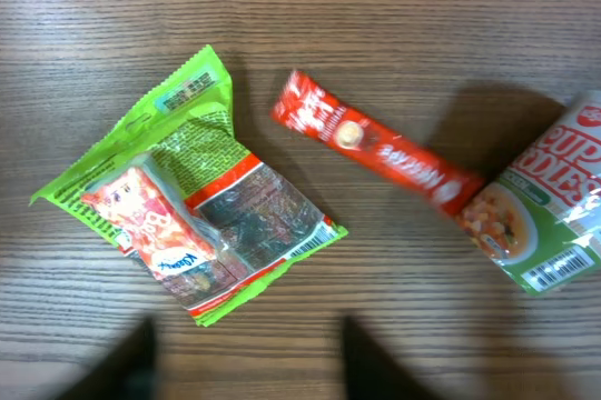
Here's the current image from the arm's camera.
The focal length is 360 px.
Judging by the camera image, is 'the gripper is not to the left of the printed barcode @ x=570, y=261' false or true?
false
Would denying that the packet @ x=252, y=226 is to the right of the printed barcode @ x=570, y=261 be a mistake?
no
